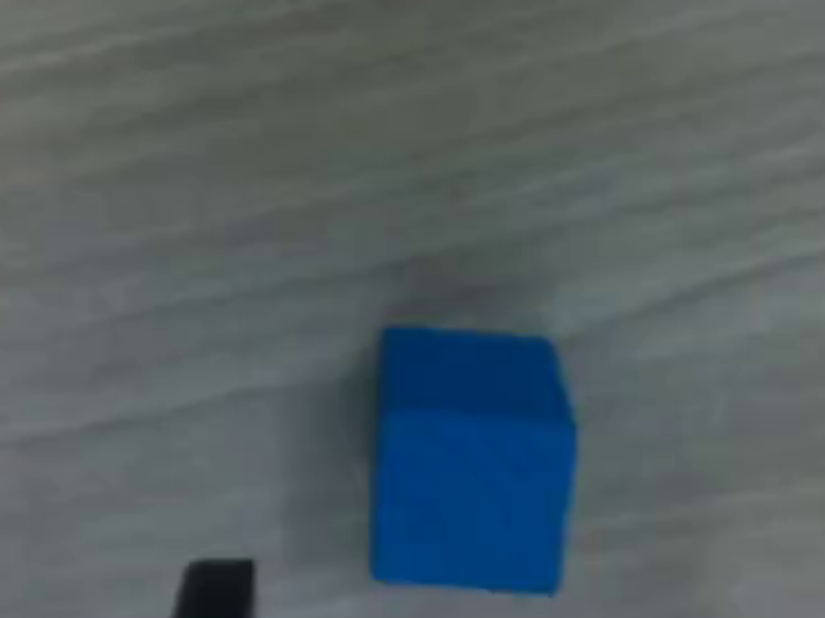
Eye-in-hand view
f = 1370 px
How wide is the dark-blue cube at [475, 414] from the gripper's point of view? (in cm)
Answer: 2.5 cm.
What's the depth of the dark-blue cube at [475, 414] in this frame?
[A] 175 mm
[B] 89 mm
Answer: A
